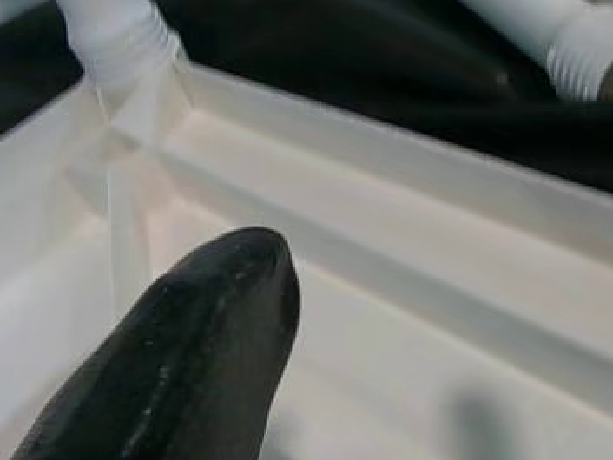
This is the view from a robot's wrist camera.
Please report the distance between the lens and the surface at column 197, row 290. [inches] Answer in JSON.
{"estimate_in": 3.2}
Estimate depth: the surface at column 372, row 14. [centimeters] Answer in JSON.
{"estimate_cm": 36.2}
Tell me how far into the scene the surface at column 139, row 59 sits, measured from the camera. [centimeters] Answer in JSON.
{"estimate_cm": 32.4}
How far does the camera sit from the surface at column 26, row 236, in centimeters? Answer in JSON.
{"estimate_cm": 30.8}
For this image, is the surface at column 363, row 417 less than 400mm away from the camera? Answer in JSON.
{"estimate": true}
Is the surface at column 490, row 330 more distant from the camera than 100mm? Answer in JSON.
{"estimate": true}
